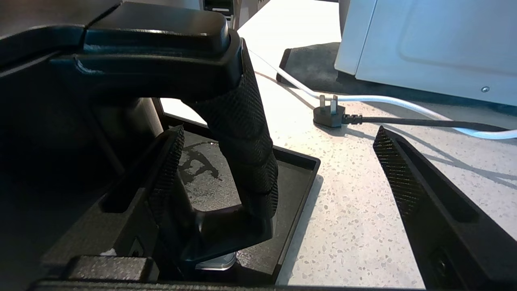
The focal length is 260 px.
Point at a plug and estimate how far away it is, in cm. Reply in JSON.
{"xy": [329, 113], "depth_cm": 32.1}
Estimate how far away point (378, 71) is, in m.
0.36
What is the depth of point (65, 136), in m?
0.09
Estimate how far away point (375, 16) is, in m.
0.31
